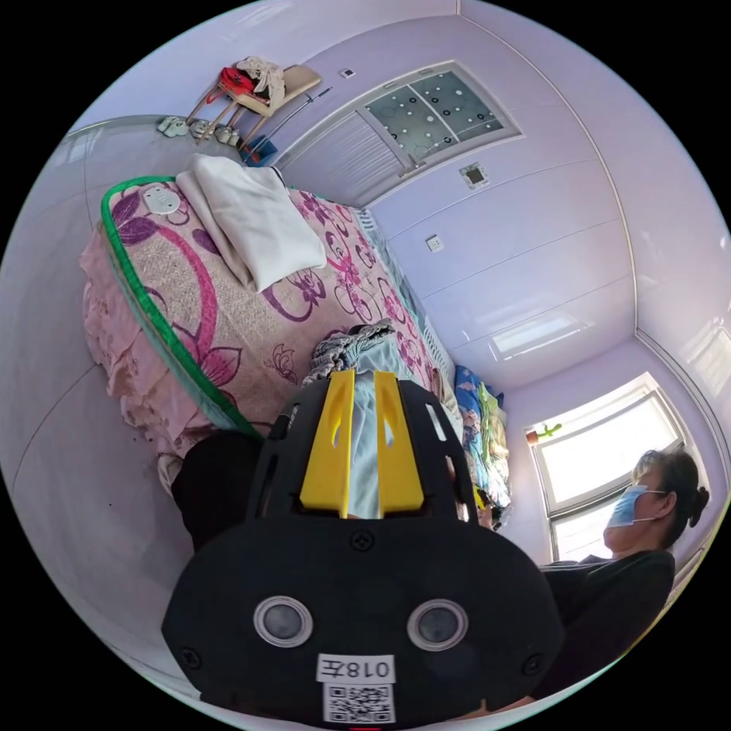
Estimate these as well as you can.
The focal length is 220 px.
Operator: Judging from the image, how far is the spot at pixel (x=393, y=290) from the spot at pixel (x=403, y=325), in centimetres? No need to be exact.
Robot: 28 centimetres.
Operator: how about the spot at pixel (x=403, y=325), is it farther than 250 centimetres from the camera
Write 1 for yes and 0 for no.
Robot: 0
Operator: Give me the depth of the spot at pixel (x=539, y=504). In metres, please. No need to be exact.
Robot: 1.26 metres.
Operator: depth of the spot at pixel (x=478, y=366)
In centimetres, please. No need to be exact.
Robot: 230 centimetres.
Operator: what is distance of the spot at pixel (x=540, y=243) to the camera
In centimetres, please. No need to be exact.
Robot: 142 centimetres.
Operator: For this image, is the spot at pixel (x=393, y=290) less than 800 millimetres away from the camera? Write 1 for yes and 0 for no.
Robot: 0
